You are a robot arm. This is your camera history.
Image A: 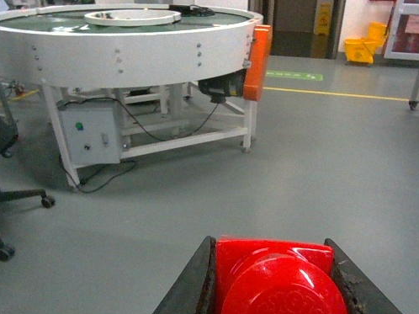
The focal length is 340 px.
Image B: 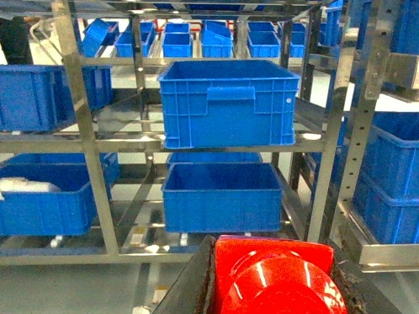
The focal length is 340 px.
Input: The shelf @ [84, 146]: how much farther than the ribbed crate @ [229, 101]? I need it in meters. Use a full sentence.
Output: The camera's distance to the shelf @ [84, 146] is greater than its distance to the ribbed crate @ [229, 101] by 0.15 meters.
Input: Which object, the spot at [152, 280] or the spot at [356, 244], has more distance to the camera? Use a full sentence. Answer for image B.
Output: Between the spot at [152, 280] and the spot at [356, 244], the one lying at greater depth is the spot at [152, 280].
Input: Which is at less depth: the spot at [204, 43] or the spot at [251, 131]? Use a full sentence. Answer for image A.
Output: Of the spot at [204, 43] and the spot at [251, 131], the camera is closer to the spot at [204, 43].
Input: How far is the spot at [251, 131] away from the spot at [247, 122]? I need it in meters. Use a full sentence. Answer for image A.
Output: Between the spot at [251, 131] and the spot at [247, 122], the distance is 0.11 meters.
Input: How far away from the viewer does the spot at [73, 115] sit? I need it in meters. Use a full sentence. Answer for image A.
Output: The z-distance from the camera to the spot at [73, 115] is 1.76 meters.
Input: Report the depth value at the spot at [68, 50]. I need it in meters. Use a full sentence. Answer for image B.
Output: The range from the camera to the spot at [68, 50] is 0.83 meters.
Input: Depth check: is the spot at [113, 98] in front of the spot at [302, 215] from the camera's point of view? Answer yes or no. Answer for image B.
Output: no
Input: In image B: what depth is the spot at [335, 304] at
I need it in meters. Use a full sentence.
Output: The spot at [335, 304] sits 0.07 meters from the camera.
